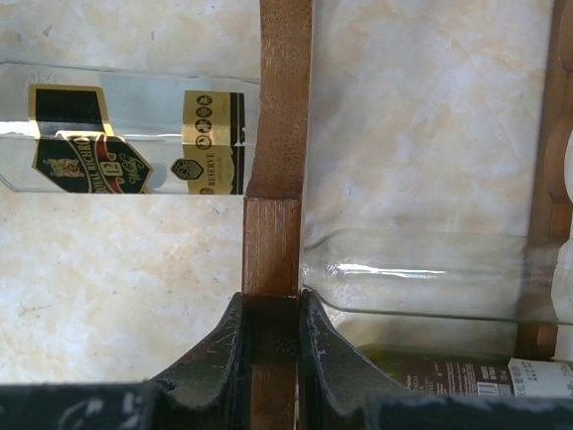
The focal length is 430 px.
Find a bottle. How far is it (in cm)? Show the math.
Pixel: (72, 129)
Opposite edges: (81, 191), (90, 68)
Apparent span = sqrt((90 - 81)^2 + (191 - 68)^2) = 123 px
Actual span: about 7.6 cm
Distance = focal length * actual span / apparent span = 430 * 7.6 / 123 = 26.6 cm
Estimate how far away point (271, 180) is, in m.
0.127
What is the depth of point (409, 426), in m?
0.032
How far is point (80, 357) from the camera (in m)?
0.397
